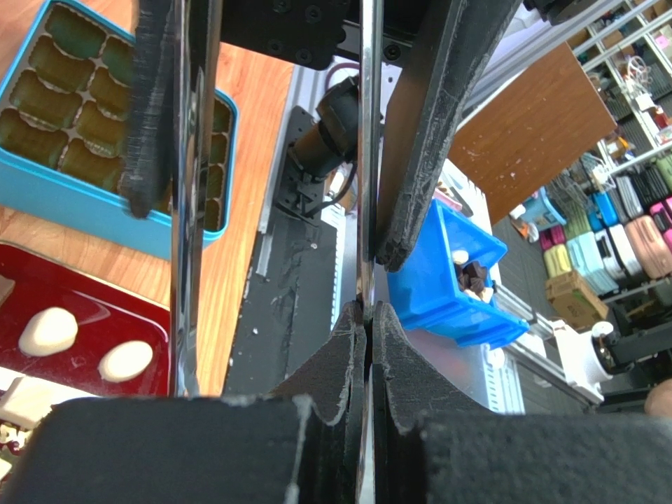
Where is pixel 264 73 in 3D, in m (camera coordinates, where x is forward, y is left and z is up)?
(0.668, 0.101, 0.259)

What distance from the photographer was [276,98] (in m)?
0.66

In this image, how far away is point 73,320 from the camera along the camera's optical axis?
0.34 meters

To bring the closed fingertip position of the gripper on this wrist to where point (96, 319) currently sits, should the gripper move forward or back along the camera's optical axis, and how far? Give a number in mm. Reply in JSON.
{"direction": "forward", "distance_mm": 214}

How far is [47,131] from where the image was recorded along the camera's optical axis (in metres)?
0.36

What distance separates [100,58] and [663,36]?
17.108 ft

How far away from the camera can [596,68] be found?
431.9 cm

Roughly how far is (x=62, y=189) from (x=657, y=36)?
5.32 m

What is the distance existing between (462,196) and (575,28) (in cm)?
37.4

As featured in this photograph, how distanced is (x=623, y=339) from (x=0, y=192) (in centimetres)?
105.3

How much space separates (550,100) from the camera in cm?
231.6

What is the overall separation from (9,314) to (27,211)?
0.271 feet

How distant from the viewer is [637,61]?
13.654 ft

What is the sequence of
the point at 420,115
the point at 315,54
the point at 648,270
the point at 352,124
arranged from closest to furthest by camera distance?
the point at 420,115, the point at 315,54, the point at 352,124, the point at 648,270

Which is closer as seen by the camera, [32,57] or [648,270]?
[32,57]

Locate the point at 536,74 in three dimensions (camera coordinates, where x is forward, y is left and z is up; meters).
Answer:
(2.218, -1.014, 0.896)

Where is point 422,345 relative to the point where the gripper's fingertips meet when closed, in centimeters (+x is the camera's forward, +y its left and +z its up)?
(49.9, -11.5, -11.5)

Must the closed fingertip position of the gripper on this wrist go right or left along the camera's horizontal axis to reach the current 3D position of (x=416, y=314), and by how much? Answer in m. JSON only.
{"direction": "right", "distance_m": 0.097}

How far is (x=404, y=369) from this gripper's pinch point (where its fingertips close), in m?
0.06

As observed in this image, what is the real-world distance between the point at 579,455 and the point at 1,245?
15.11 inches

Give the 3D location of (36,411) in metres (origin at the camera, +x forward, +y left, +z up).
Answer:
(0.300, 0.189, -0.101)

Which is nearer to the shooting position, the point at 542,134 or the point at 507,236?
the point at 542,134

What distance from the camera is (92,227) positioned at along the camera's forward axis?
1.258 ft

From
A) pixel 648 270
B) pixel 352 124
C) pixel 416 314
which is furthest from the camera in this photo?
pixel 648 270

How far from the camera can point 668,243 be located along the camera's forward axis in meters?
3.30

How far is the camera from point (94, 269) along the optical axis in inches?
15.02
